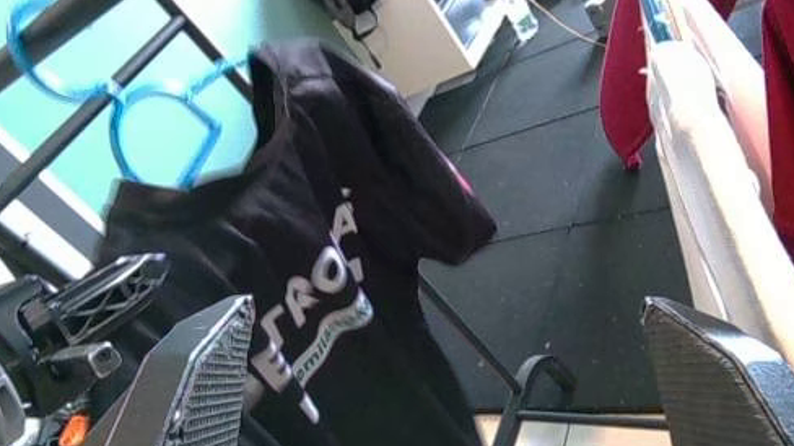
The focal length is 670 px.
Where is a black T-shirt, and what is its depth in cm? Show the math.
Position in the image: (344, 197)
Edges: (263, 424), (471, 190)
Apparent size = √((471 − 263)² + (424 − 190)²) = 313 px
True size ≈ 29.6 cm
Depth = focal length × true size / apparent size = 670 × 29.6 / 313 = 63.4 cm
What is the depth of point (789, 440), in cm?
7.2
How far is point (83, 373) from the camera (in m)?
0.32
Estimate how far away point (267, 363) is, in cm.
54.6
